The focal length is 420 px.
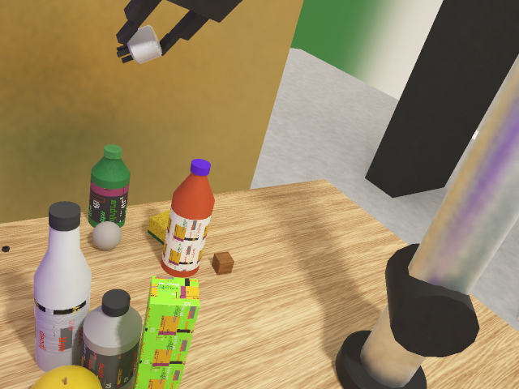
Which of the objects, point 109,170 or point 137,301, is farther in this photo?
point 109,170

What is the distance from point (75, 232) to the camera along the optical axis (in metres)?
0.437

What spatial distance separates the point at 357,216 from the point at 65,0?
81.5cm

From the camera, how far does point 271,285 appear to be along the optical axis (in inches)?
29.77

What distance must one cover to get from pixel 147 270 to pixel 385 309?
1.280ft

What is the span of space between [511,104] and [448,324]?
0.857 feet

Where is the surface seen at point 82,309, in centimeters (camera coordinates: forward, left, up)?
(48.4, 20.6, -13.3)

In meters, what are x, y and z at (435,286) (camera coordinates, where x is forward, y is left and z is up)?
(0.498, -0.210, -0.110)

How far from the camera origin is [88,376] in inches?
18.01

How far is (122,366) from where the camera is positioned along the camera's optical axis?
48.8 cm

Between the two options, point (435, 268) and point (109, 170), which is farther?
point (109, 170)

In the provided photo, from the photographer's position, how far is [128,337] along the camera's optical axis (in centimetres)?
47.2

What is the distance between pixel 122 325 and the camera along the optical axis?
18.44 inches

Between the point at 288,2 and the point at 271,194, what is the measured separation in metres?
0.553

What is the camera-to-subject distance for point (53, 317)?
0.467m

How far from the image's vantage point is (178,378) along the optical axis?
46.3 centimetres

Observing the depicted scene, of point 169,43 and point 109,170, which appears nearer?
point 169,43
